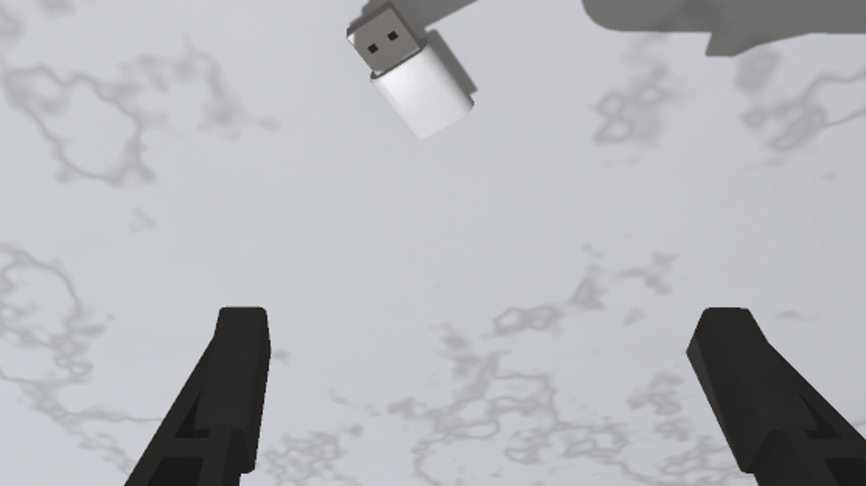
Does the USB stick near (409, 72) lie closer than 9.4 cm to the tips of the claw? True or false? True.
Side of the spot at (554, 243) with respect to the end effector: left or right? right
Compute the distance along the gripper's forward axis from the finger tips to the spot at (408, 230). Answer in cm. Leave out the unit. 7.4
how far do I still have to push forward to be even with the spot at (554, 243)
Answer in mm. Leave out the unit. 74
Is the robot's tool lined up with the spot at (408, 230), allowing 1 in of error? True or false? False.
